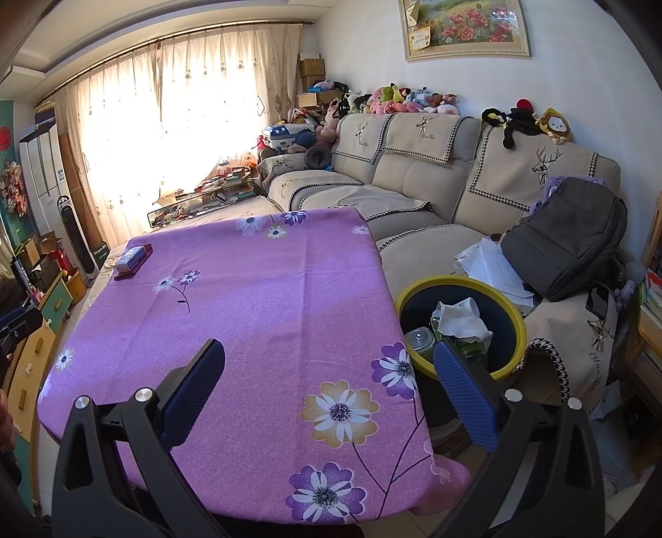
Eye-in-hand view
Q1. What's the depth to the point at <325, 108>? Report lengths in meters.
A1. The depth is 2.25 m.

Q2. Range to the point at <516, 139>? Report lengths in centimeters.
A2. It's about 81 cm away.

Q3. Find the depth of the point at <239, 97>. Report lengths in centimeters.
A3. Somewhere near 228 cm.

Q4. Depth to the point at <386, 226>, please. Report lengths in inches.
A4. Approximately 44 in.

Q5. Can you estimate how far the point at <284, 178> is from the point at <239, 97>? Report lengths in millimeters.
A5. Roughly 1412 mm.

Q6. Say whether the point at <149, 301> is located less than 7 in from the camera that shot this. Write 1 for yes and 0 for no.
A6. 0

